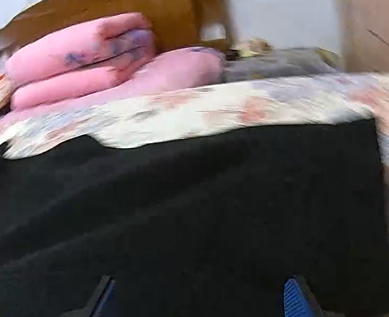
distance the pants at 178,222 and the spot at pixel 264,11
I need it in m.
Roughly 1.705 metres in a straight line.

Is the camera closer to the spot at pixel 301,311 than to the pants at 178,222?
Yes

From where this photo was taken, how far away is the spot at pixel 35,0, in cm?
That's 196.8 centimetres.

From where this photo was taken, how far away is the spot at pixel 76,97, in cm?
138.1 centimetres from the camera.

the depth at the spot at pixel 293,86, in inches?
The depth is 20.4 inches.

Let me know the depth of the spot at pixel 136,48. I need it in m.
Depth: 1.512 metres.

